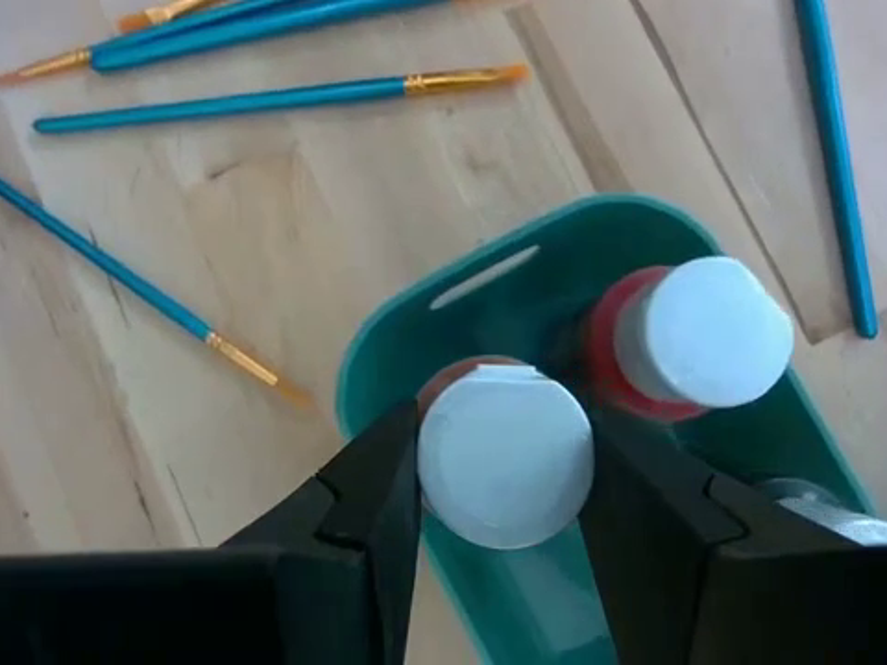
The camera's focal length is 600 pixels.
Input: Hey, quick one: is the pink tube or the white cap near (507, 459) farther from the gripper's fingertips?
Output: the pink tube
Input: If the gripper moved straight forward, would it pass the teal tray near (416, 316) at a distance of more than 0.036 metres?
Output: no
Input: Seen from the camera, does the teal tray near (416, 316) have to move closer or farther to get over to the white cap near (507, 459)?
Output: closer
